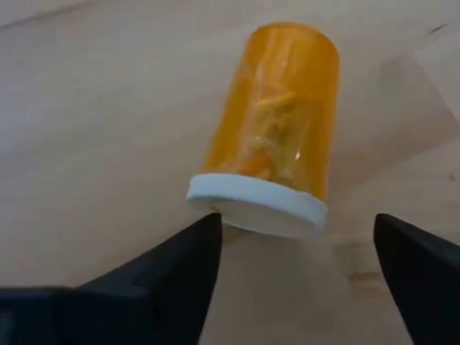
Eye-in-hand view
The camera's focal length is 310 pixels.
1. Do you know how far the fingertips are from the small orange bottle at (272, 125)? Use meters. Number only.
0.039
